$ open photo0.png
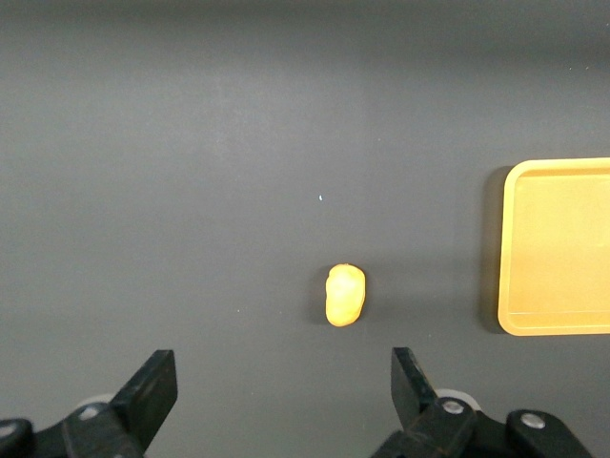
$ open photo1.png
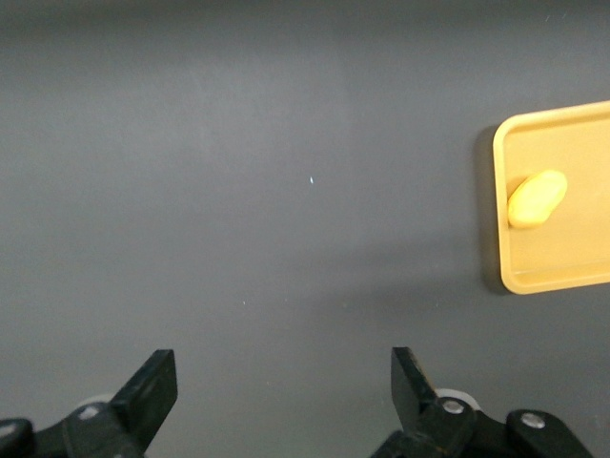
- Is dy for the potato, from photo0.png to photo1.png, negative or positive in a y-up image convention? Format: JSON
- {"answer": "positive"}
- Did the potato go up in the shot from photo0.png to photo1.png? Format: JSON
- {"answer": "yes"}
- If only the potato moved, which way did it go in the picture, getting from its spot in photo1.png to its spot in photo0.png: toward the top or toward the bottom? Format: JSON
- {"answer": "toward the bottom"}
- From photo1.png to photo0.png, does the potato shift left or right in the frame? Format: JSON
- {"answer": "left"}
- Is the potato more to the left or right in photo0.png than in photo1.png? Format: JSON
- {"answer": "left"}
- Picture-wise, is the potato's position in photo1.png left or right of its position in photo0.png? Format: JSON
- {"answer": "right"}
